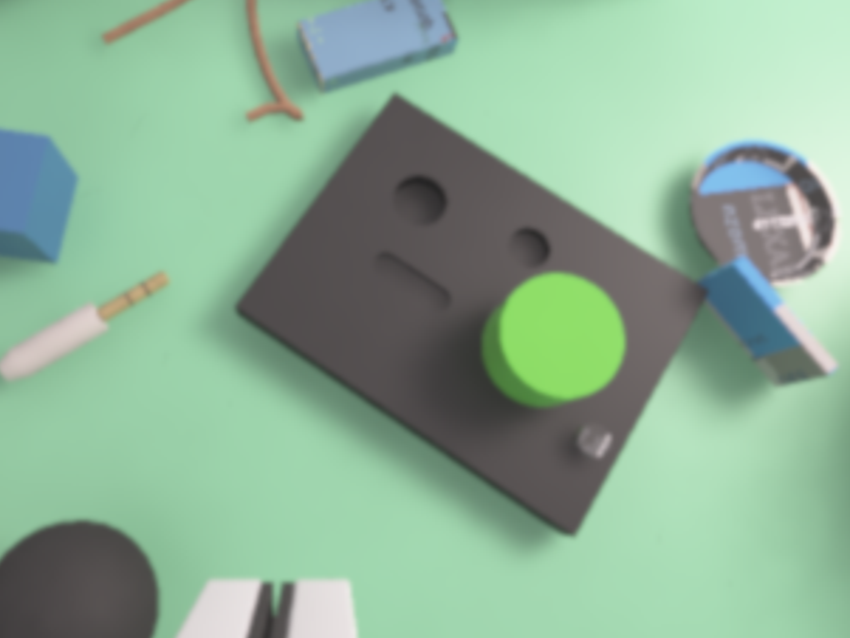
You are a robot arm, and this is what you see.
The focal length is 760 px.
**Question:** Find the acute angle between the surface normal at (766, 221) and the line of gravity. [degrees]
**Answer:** 0

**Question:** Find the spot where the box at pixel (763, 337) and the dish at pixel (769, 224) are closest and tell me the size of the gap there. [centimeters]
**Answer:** 0.5

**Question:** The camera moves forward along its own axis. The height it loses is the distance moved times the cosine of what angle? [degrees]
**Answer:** 16

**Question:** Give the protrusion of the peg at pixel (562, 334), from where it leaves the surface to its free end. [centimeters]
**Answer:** 2.8

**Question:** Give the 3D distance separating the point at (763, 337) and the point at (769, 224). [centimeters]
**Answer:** 5.9

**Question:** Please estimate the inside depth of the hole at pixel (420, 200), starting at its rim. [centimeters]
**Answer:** 0.9

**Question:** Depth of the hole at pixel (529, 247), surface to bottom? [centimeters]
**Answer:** 0.6

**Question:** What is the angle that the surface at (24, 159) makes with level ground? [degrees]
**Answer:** 1

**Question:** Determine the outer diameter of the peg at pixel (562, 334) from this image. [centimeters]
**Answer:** 4.4

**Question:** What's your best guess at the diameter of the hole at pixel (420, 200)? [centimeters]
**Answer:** 2.2

